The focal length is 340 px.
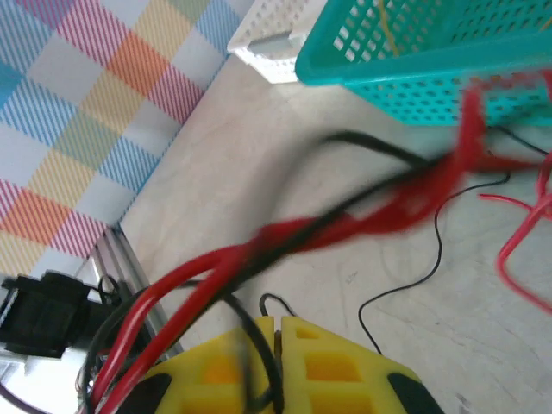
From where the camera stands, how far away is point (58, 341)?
358 mm

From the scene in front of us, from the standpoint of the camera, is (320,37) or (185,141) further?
(185,141)

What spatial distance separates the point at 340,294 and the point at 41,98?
607 mm

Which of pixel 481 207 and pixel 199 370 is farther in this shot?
pixel 481 207

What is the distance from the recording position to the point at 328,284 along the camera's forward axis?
0.277 m

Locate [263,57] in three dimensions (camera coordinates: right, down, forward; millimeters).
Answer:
(-10, -183, 411)

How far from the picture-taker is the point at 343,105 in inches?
14.41

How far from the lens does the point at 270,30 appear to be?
475 millimetres

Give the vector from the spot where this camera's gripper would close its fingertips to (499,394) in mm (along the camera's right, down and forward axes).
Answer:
(117, 62, 82)

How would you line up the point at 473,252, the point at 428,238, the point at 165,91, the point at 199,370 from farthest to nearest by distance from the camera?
the point at 165,91, the point at 428,238, the point at 473,252, the point at 199,370

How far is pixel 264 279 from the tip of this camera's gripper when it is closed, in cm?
23.8

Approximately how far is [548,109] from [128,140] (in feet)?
2.178

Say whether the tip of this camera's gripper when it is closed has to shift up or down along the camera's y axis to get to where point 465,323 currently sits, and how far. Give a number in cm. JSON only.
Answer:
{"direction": "down", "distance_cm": 3.3}

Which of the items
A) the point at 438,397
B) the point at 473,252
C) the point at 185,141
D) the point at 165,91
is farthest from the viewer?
the point at 165,91

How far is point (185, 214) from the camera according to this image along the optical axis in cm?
49.8

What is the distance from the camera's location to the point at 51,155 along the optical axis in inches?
24.15

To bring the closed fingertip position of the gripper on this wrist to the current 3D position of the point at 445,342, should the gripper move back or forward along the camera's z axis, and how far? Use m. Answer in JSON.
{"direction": "forward", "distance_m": 0.109}

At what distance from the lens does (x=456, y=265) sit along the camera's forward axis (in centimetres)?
21.8

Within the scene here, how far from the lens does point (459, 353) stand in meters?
0.195

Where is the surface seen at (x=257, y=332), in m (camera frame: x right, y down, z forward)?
(-0.003, 0.029, 0.080)

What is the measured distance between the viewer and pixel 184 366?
6.7 cm

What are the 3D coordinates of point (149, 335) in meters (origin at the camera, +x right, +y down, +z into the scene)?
(-0.148, 0.154, 0.408)

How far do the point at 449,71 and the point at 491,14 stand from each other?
187mm

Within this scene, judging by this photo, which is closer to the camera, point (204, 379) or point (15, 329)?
point (204, 379)

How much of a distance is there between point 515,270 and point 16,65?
71.4 centimetres

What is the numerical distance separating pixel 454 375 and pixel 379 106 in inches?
7.42

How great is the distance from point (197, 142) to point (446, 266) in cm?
46.6
